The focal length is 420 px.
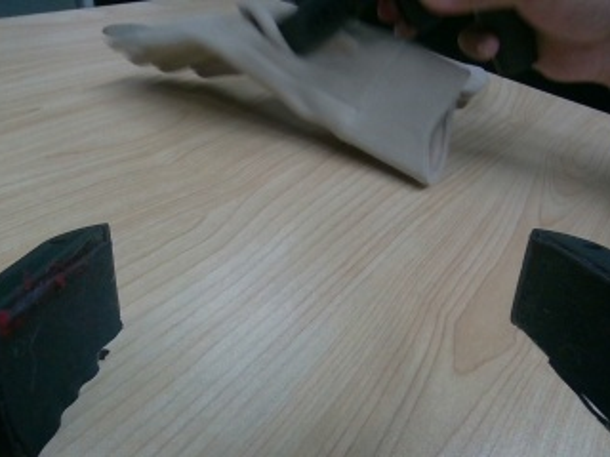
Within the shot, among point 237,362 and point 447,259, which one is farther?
point 447,259

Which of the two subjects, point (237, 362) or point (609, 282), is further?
point (237, 362)

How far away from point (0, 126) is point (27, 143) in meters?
0.028

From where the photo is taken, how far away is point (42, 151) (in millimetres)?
224

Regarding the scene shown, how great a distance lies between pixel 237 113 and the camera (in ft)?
0.965

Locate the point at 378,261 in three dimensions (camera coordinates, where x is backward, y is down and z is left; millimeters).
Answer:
(-200, 16, -35)

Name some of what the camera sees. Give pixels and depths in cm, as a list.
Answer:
- beige glove (368, 86): 25.1 cm

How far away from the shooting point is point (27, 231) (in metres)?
0.177

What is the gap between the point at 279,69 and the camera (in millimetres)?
256

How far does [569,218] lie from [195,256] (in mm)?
219

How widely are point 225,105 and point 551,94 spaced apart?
328mm

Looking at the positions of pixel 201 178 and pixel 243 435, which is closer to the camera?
pixel 243 435

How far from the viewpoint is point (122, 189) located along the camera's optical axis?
0.690ft

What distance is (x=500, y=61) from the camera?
25.8 cm

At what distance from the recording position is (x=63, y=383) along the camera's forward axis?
0.068 meters

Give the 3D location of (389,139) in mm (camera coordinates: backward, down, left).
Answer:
(-251, -53, -50)

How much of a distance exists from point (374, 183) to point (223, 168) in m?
0.090

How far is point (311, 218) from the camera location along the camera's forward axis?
21.7cm
